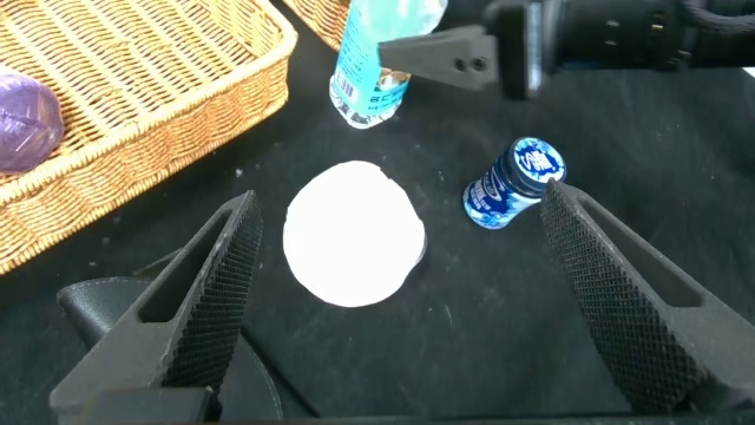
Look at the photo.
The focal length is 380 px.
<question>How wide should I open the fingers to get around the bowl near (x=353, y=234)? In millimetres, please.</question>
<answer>Close to 103 millimetres.</answer>
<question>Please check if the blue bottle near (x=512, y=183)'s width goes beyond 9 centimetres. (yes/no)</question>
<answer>No</answer>
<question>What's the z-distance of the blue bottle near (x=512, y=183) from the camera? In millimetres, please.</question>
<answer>285 millimetres, roughly.</answer>
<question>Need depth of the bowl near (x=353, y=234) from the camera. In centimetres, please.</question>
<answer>The camera is 27.8 centimetres from the bowl near (x=353, y=234).</answer>
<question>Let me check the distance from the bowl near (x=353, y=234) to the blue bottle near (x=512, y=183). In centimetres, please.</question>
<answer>About 12.5 centimetres.</answer>
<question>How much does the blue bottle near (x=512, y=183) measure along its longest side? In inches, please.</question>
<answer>It's 3.5 inches long.</answer>
